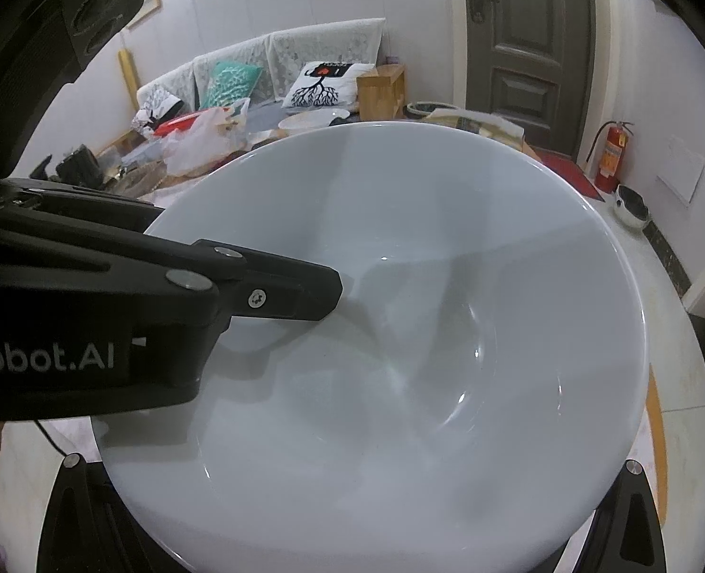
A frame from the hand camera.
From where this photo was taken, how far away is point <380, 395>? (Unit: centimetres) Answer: I'd say 9.4 centimetres.
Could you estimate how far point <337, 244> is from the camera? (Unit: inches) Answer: It's about 4.4 inches away.
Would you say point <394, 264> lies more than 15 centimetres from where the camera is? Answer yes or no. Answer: no
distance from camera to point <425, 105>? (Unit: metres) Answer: Estimated at 1.319 metres.
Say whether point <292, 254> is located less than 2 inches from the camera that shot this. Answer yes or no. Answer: no
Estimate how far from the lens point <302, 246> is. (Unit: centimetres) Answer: Around 10.8 centimetres.
